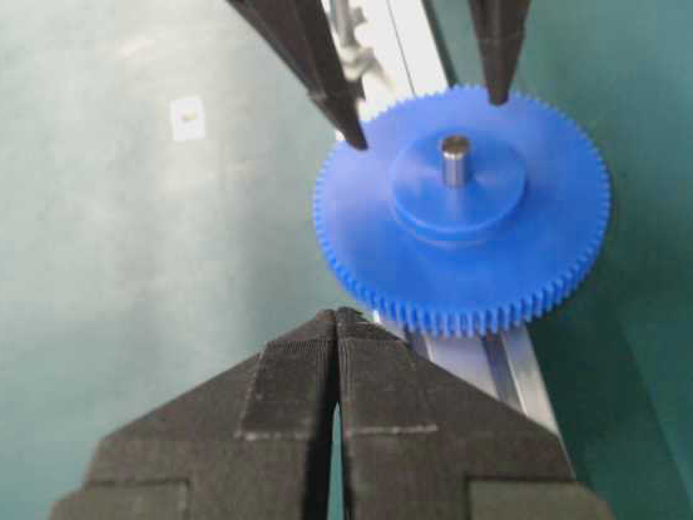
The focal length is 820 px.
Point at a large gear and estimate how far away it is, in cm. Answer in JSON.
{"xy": [474, 260], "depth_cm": 31.2}
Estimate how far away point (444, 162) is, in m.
0.310
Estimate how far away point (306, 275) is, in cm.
38.2
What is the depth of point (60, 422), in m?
0.363
